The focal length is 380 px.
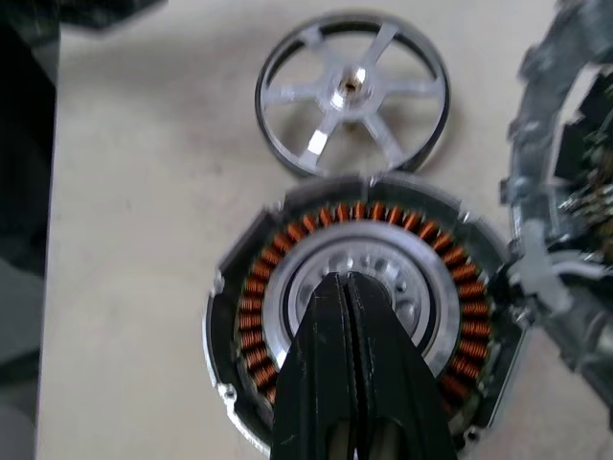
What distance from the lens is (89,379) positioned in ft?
0.440

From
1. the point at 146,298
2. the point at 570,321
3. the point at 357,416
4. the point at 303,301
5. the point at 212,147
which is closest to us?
the point at 357,416

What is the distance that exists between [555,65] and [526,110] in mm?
13

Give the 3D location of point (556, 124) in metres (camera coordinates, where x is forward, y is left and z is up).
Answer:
(0.091, -0.062, 0.026)

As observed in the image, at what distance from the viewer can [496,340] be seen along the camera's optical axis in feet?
0.349

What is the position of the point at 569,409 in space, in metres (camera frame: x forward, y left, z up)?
(0.110, -0.079, -0.053)

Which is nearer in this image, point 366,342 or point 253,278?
point 366,342

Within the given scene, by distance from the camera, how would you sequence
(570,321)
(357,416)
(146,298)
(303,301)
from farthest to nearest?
1. (146,298)
2. (303,301)
3. (570,321)
4. (357,416)

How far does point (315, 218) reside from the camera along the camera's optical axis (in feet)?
0.439

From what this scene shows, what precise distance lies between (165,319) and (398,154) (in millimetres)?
111

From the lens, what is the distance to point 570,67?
0.084 metres

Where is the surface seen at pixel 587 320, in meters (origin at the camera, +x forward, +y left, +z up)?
(0.079, -0.061, -0.019)

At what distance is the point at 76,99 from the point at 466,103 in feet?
0.716

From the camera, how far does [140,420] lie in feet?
0.408

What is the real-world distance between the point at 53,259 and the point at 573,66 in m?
0.195

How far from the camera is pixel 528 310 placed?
0.097m

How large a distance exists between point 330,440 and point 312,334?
2.0cm

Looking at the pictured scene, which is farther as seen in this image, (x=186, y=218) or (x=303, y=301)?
(x=186, y=218)

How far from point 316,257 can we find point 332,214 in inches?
0.71

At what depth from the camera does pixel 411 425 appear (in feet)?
0.191

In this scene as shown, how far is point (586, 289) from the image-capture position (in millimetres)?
82

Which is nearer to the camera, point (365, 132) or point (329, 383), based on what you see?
point (329, 383)

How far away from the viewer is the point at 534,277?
0.095 m
